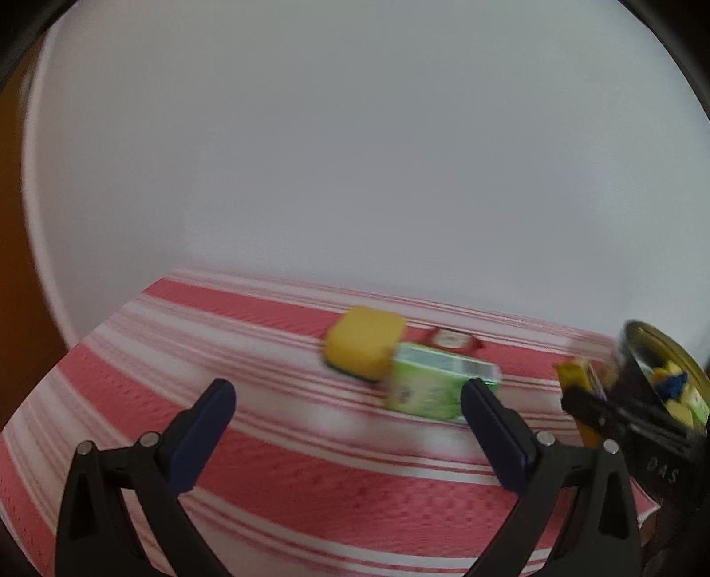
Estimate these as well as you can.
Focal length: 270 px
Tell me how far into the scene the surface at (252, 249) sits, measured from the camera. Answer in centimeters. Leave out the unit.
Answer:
44
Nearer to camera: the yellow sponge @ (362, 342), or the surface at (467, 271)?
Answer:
yellow sponge @ (362, 342)
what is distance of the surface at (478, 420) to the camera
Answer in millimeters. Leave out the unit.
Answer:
92
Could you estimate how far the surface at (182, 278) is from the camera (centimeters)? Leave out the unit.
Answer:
42
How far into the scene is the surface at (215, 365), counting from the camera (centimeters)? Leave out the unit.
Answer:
26
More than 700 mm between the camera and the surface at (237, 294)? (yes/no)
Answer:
no
